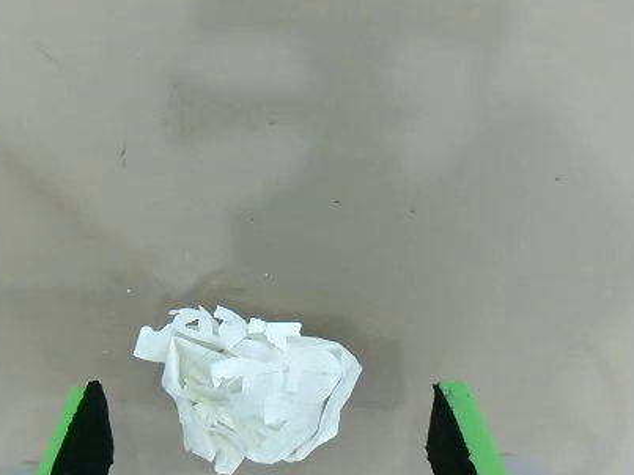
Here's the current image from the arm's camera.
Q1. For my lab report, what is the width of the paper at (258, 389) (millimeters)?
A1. Maybe 47 mm.

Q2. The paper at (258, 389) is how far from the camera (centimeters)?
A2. About 12.9 cm from the camera.

